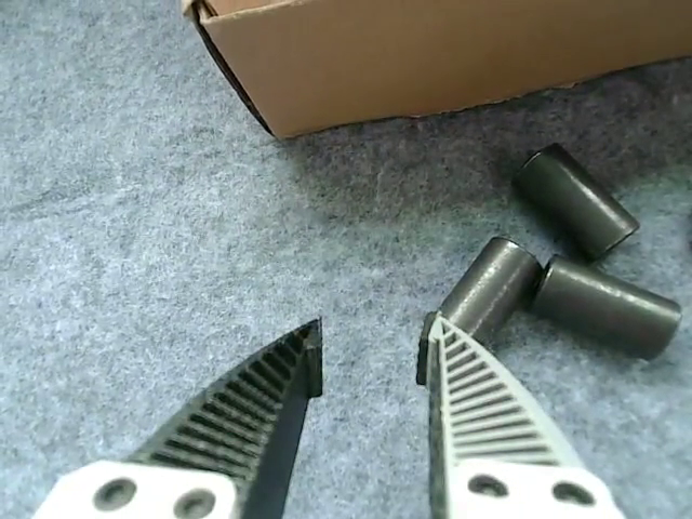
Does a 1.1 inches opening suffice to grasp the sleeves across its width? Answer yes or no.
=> Yes
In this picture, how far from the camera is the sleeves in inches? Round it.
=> 5 inches
